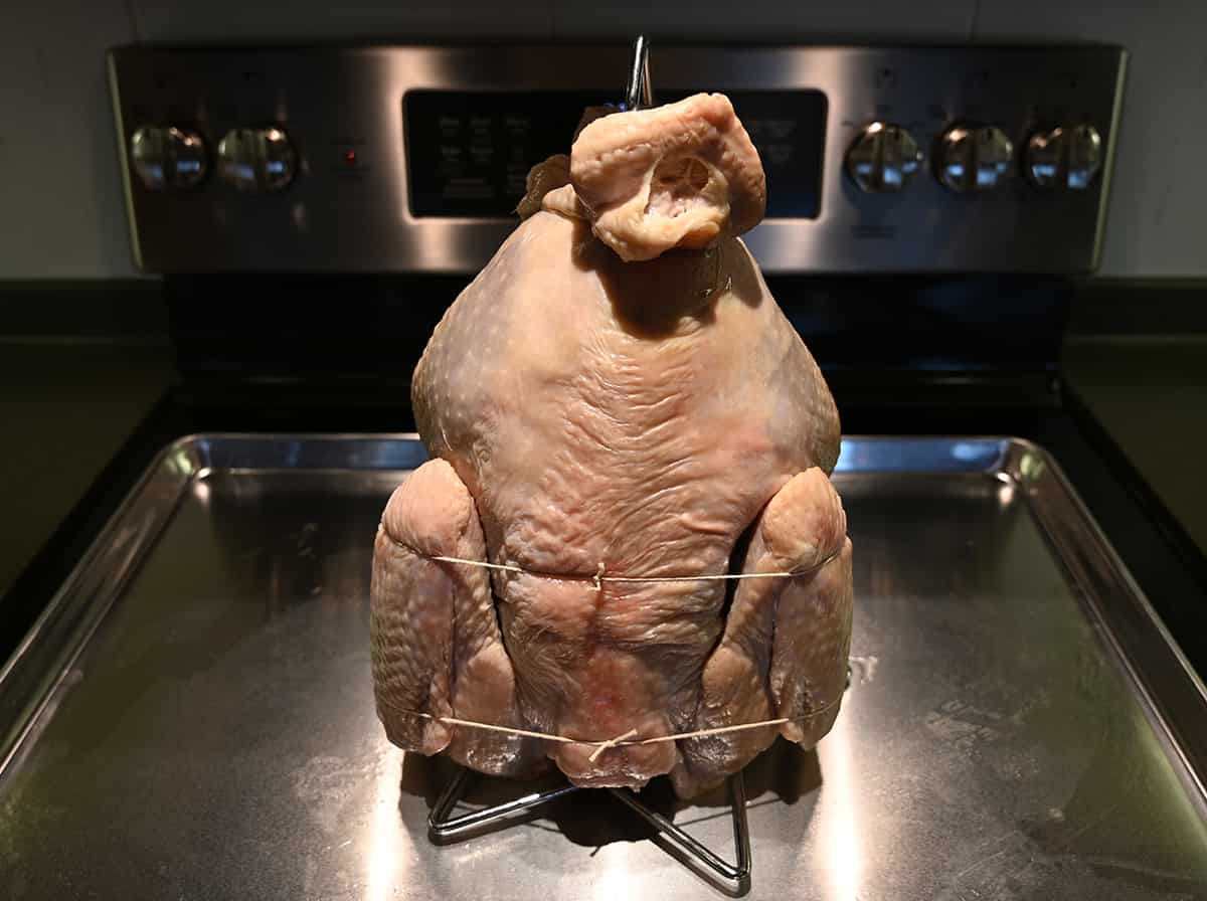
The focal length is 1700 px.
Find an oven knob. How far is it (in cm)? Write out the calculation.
Pixel: (257, 159)
Edges: (218, 153), (296, 165)
Apparent span = √((296 − 218)² + (165 − 153)²) = 79 px
True span ≈ 5.8 cm
Depth = focal length × true span / apparent span = 1700 × 5.8 / 79 = 124.8 cm
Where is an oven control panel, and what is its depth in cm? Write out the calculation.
Pixel: (523, 103)
Edges: (125, 153), (1109, 153)
Apparent span = 1109 − 125 = 984 px
True span ≈ 73.6 cm
Depth = focal length × true span / apparent span = 1700 × 73.6 / 984 = 127.2 cm
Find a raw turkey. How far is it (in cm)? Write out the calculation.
Pixel: (618, 480)
Edges: (584, 784), (662, 109)
Apparent span = √((662 − 584)² + (784 − 109)²) = 679 px
True span ≈ 36.9 cm
Depth = focal length × true span / apparent span = 1700 × 36.9 / 679 = 92.4 cm
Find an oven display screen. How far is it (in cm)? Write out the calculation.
Pixel: (544, 125)
Edges: (406, 146), (823, 139)
Apparent span = √((823 − 406)² + (146 − 139)²) = 417 px
True span ≈ 31.1 cm
Depth = focal length × true span / apparent span = 1700 × 31.1 / 417 = 126.8 cm
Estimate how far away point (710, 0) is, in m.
1.284
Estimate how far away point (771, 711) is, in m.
0.973
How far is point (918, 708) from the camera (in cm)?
110.1
